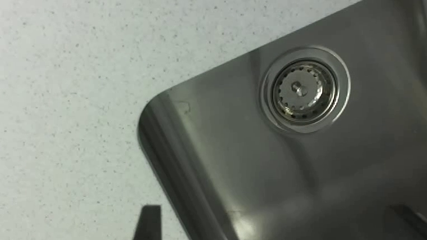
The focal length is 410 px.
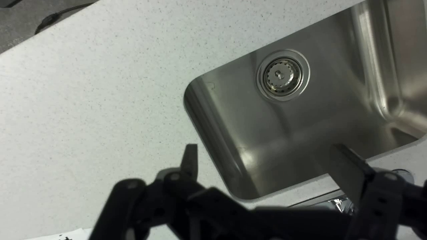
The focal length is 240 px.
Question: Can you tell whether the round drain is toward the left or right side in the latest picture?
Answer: right

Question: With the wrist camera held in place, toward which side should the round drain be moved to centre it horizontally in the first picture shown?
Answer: left

